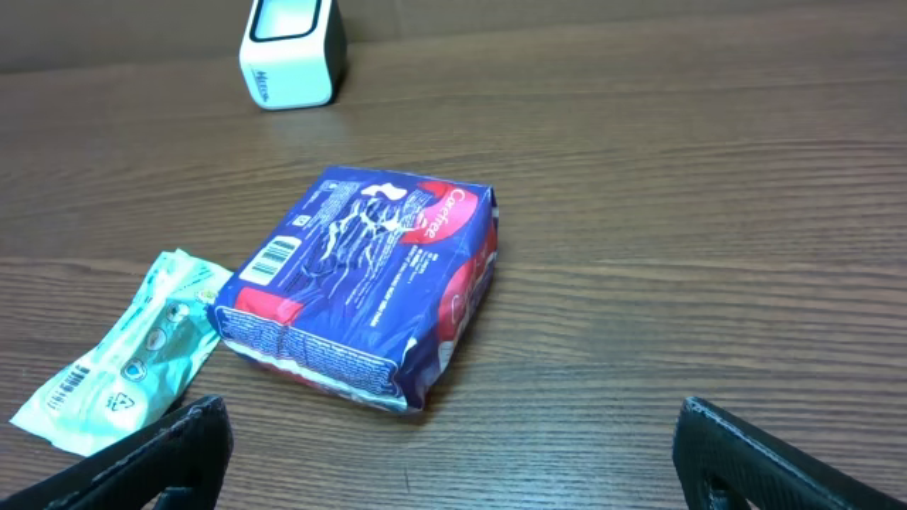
> Which side of the image would the green packet move toward on its way to the purple pack, the left or the right?
right
> Direction in the image for moving the green packet to the purple pack? Answer up or down.
up
